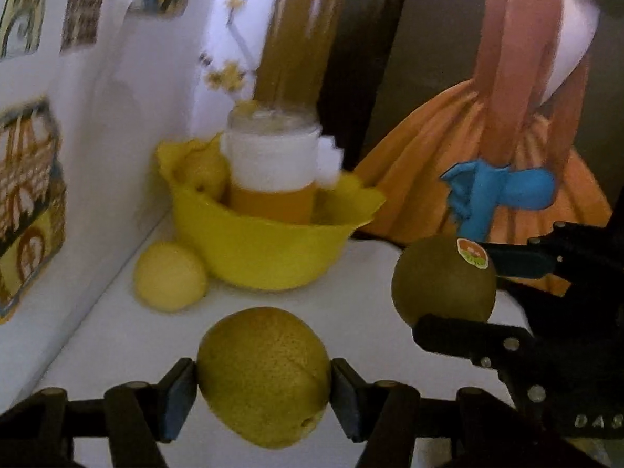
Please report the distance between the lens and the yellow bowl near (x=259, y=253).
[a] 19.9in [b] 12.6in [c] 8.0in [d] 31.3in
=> b
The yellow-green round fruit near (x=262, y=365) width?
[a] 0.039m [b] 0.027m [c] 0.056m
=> c
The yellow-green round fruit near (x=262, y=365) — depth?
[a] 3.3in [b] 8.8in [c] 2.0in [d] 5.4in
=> d
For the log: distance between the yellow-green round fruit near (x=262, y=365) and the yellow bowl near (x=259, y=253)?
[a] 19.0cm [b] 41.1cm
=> a
